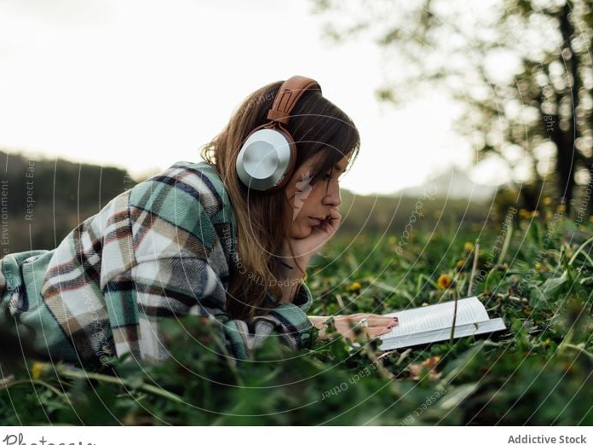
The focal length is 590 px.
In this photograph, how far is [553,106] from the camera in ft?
6.41

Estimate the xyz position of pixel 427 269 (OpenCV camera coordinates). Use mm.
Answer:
(382, 138, 1735)

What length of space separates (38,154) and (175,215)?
418 millimetres

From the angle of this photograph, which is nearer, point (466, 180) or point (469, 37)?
point (469, 37)

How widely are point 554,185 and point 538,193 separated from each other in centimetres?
11

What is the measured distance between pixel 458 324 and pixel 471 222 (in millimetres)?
1451

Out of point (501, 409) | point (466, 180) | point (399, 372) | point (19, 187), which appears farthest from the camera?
point (466, 180)

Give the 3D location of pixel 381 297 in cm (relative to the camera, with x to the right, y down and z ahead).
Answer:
(22, 20, 158)

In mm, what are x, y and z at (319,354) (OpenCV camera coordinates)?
(41, 229, 1034)

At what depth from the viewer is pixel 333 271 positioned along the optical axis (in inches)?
82.1

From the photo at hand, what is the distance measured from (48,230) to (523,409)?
3.40ft

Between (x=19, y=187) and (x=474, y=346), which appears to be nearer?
(x=474, y=346)

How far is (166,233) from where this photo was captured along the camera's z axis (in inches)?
37.7

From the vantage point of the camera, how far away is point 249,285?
3.69ft

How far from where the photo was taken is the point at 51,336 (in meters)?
1.04

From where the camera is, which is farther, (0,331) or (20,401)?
(0,331)

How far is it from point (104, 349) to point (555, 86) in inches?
62.4

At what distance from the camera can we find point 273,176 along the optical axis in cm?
101

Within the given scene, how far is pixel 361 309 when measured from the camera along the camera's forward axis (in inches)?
60.3

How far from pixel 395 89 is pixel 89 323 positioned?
39.3 inches

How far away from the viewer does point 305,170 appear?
1.10 metres

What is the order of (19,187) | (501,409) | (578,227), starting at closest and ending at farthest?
(501,409), (19,187), (578,227)

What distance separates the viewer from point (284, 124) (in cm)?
106
